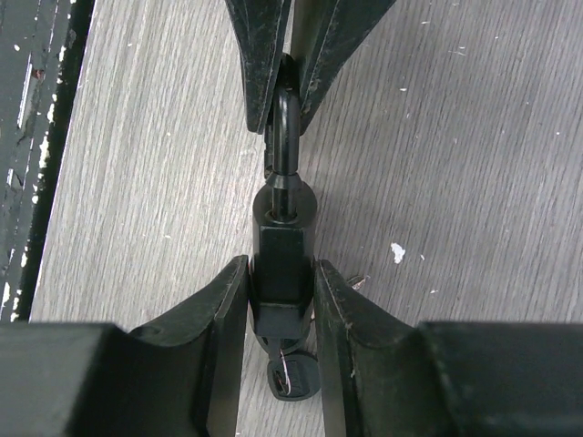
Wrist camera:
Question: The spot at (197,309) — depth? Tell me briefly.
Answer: Maybe 9.0 centimetres.

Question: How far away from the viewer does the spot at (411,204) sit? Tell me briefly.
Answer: 18.3 centimetres from the camera.

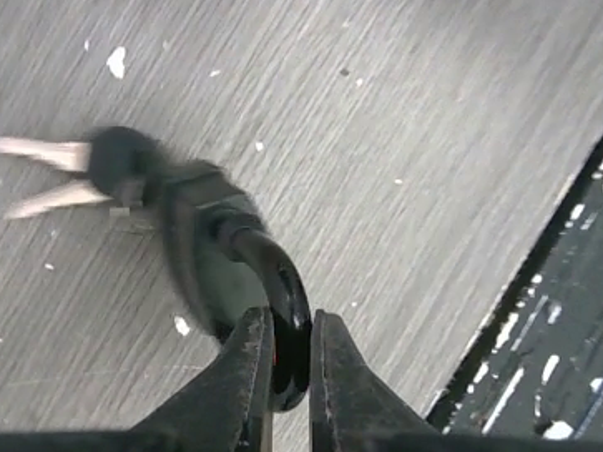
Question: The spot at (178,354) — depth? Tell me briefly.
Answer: Maybe 26.5 centimetres.

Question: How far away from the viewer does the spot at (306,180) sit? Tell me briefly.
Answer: 27.0 centimetres from the camera.

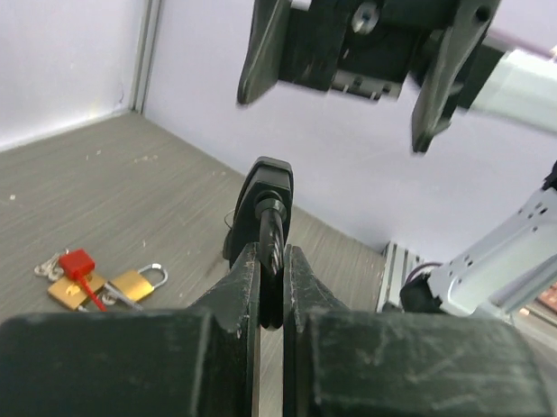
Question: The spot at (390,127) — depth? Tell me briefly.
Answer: Maybe 72.9 centimetres.

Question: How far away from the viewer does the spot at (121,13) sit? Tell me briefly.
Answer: 72.3 centimetres from the camera.

